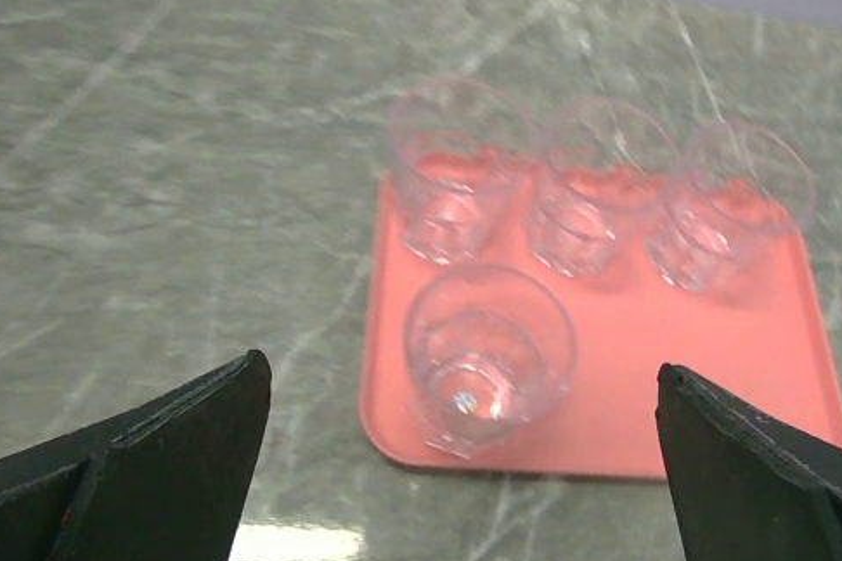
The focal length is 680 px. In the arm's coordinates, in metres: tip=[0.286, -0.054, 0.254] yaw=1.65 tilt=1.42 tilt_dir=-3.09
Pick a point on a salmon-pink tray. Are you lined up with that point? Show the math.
Salmon-pink tray: pixel (757, 341)
Where the gripper would land if lowered straight down: (383, 559)
Error right in the image ≈ 0.239 m
Error up in the image ≈ 0.149 m
Image right, in the arm's axes = (cos(yaw), sin(yaw)) = (cos(1.65), sin(1.65)) = (-0.079, 0.997)
Image up, in the arm's axes = (-sin(yaw), cos(yaw)) = (-0.997, -0.079)
Move = error right × image right + error up × image up = 0.239 × (-0.079, 0.997) + 0.149 × (-0.997, -0.079) = (-0.167, 0.227) m
Goal = tip + move = (0.286, -0.054) + (-0.167, 0.227) = (0.119, 0.173) m
Length of the move = √((-0.167)² + 0.227²) = 0.282 m
Lined up (within 0.02 m)? 0.282 ≥ 0.02, so no
